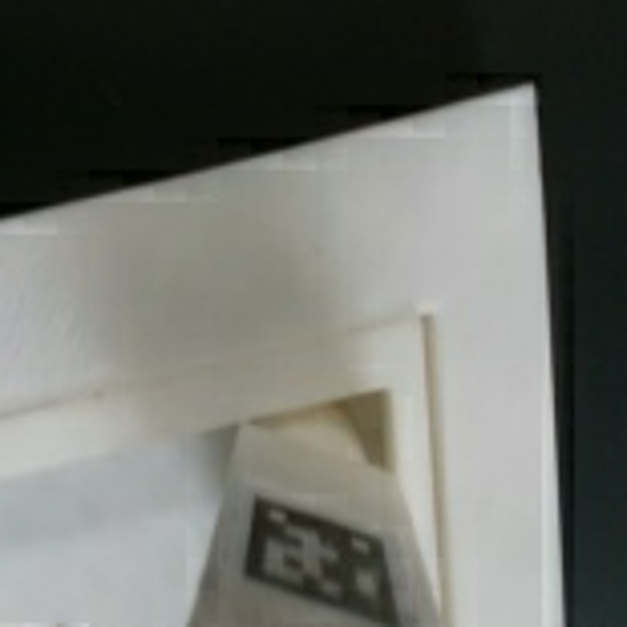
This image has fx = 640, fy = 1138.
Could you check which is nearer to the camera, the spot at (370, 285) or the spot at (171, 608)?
The spot at (370, 285)

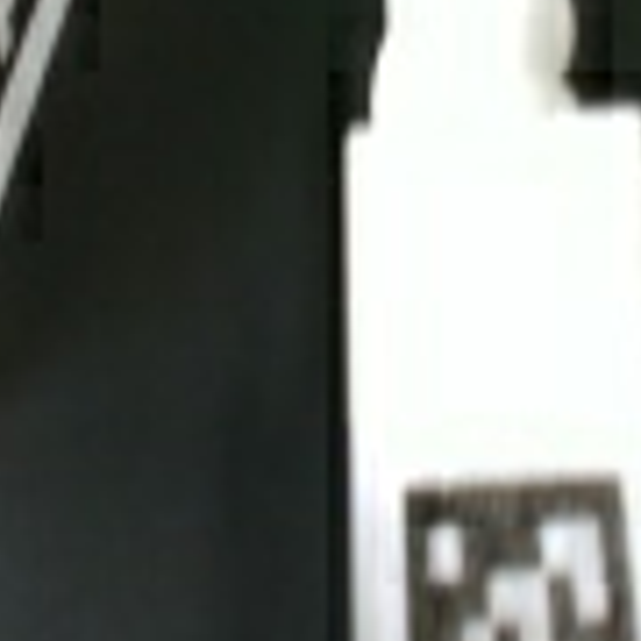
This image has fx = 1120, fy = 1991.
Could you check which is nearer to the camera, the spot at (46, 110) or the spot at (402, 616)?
The spot at (402, 616)

